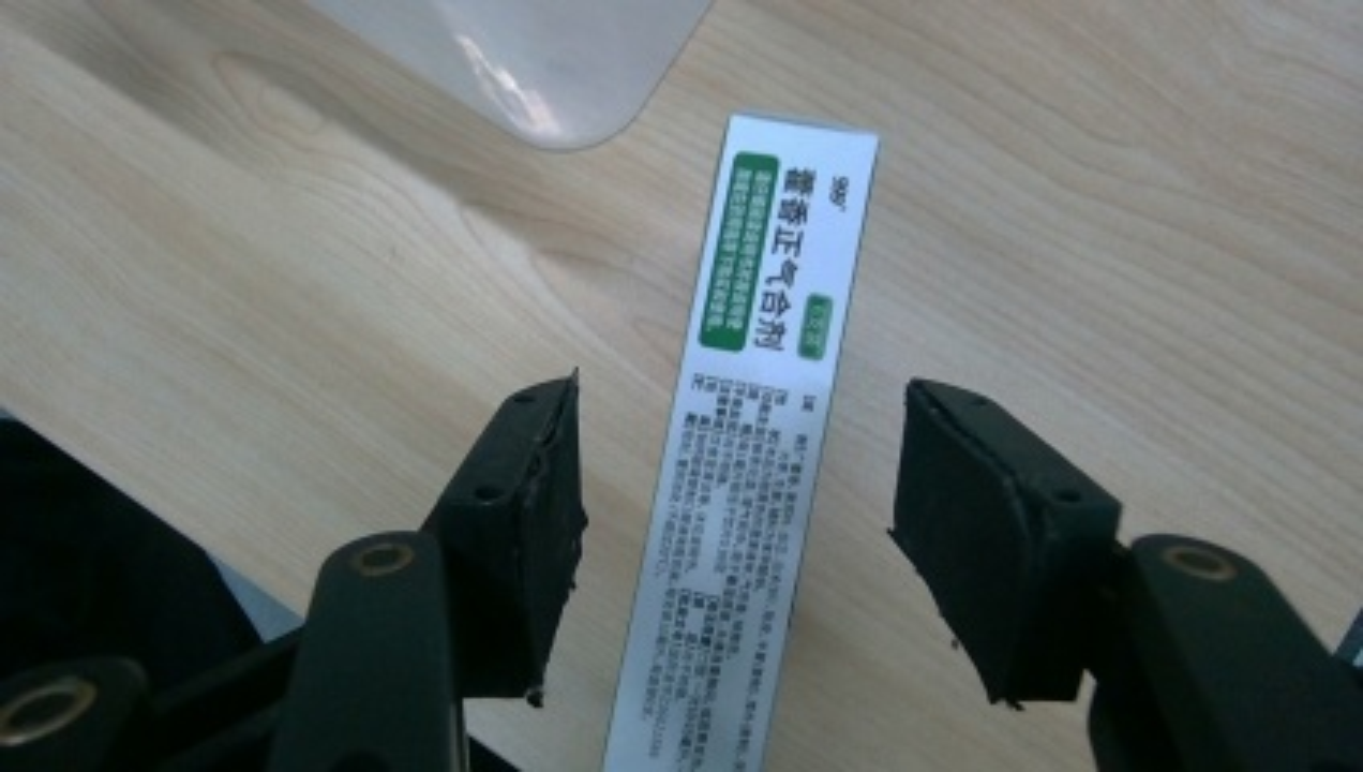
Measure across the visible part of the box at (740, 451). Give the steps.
Real span ≈ 2.7 cm
Opposite edges: (667, 438), (819, 467)
Apparent span = √((819 − 667)² + (467 − 438)²) = 155 px
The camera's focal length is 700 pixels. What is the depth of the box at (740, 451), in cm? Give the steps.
Depth = focal length × real span ÷ apparent span = 700 × 2.7 ÷ 155 = 12.2 cm
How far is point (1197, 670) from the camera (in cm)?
5.2
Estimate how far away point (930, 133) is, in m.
0.220
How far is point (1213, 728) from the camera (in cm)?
4.8
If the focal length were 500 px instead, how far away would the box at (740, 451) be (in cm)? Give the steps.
Depth = focal length × real span ÷ apparent span = 500 × 2.7 ÷ 155 = 8.7 cm
